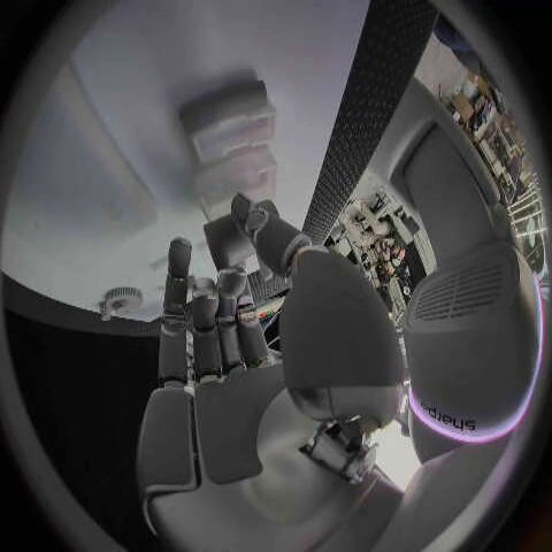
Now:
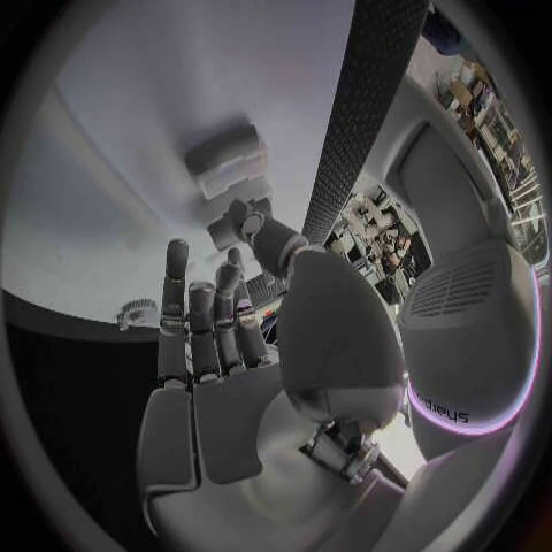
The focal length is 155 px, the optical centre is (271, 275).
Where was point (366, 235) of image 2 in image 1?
[362, 242]
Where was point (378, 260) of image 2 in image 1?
[373, 268]
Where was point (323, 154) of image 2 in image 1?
[333, 137]
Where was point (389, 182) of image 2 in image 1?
[393, 182]
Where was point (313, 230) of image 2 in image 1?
[314, 230]
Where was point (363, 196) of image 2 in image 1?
[361, 203]
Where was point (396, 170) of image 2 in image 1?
[401, 171]
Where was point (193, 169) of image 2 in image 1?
[188, 125]
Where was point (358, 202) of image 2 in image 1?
[355, 209]
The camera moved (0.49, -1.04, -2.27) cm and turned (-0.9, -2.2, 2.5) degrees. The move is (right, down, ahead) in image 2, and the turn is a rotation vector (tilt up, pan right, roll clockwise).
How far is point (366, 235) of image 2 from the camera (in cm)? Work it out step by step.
Match in image 1: (362, 242)
Lens distortion: too large to triangulate
Depth: about 203.7 cm
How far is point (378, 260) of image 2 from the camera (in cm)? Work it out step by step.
Match in image 1: (373, 268)
Lens distortion: too large to triangulate
Depth: about 205.0 cm
